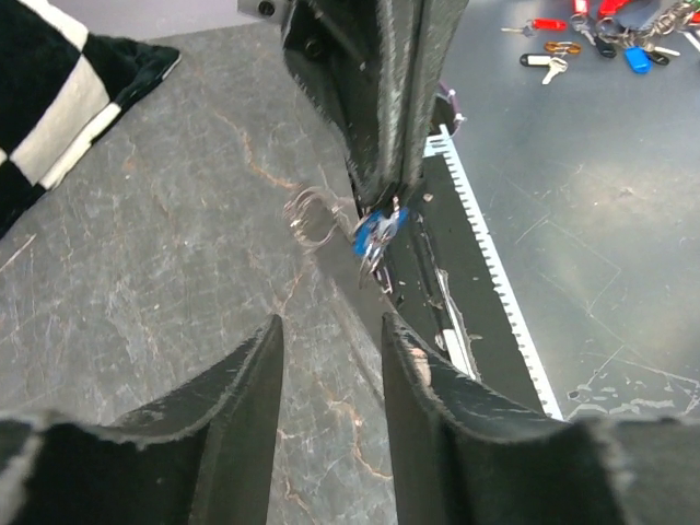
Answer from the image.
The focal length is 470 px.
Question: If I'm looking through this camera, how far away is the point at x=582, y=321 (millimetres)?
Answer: 456 millimetres

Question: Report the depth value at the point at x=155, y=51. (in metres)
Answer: 0.671 metres

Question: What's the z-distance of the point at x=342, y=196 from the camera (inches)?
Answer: 21.5 inches

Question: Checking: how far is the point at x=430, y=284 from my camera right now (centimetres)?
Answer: 48.1 centimetres

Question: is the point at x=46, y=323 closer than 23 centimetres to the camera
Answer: no

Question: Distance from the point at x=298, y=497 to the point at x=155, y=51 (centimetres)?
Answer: 62.0 centimetres

